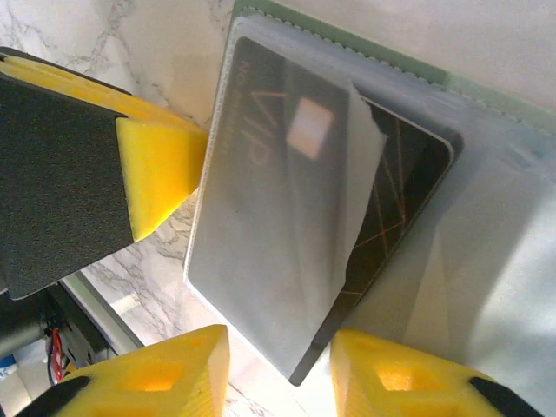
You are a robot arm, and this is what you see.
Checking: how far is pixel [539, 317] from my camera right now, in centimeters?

Depth: 6.5 cm.

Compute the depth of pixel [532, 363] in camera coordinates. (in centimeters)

Approximately 6.8 cm.

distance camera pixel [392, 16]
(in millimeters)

Roughly 73 mm from the viewpoint.

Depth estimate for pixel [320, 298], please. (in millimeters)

Its depth is about 89 mm.

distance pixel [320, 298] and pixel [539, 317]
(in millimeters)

Approximately 46 mm.

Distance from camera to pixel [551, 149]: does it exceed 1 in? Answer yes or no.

yes

